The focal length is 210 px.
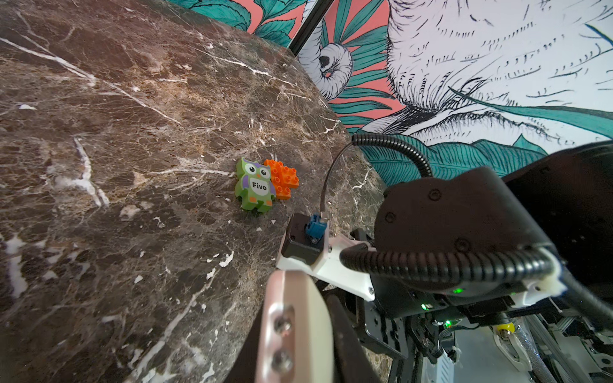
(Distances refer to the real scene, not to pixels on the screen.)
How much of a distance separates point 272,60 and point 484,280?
63.5 centimetres

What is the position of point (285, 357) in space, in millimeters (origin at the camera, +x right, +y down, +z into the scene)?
(-4, 41, 54)

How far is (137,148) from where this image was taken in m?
0.236

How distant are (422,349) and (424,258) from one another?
367mm

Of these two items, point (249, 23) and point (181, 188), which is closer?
point (181, 188)

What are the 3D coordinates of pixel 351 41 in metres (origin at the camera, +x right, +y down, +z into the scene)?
(0.165, -0.432, 0.691)

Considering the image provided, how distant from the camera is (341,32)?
70.2 centimetres

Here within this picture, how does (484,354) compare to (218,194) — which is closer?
(218,194)

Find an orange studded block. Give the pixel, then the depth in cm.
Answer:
(283, 179), 33.8 cm

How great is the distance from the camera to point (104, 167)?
20.7 centimetres

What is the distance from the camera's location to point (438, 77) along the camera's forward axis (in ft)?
1.930

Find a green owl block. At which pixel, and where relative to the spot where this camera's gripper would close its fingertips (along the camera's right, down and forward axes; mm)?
(255, 185), offset (-60, -50, 200)

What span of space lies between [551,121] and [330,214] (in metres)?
0.561

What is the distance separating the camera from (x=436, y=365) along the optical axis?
372 mm

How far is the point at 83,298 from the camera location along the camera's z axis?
15.6 centimetres

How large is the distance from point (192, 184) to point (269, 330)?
233 mm

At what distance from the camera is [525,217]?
0.094m

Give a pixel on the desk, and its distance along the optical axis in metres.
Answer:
(99,166), 0.204 metres

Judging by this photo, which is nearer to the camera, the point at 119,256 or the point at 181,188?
the point at 119,256

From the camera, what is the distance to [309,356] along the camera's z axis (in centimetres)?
5.4
